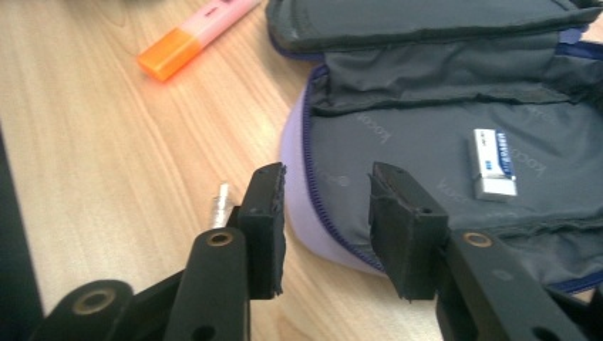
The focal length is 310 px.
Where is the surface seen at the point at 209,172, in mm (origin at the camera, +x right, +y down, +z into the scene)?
(-56, 1, 190)

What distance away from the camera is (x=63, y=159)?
19.3 cm

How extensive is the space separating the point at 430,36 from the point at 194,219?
0.18 m

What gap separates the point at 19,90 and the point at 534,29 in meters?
0.35

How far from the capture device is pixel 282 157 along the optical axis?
7.30 inches

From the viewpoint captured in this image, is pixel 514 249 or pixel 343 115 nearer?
pixel 514 249

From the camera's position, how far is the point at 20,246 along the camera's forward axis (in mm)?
170

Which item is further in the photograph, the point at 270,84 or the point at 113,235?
the point at 270,84

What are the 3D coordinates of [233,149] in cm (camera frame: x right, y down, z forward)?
(-4.2, -1.4, 19.7)

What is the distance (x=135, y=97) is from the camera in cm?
21.6

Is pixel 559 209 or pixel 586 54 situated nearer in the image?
pixel 559 209

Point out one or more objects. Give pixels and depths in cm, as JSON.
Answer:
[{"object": "small white eraser", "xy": [494, 164], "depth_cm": 17.2}]

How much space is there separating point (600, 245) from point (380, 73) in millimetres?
151

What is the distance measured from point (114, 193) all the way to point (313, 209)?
0.408 feet

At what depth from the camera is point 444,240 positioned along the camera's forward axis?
0.07m

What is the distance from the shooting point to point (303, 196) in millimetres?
149

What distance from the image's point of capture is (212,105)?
0.21 m

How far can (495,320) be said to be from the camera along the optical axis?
50mm
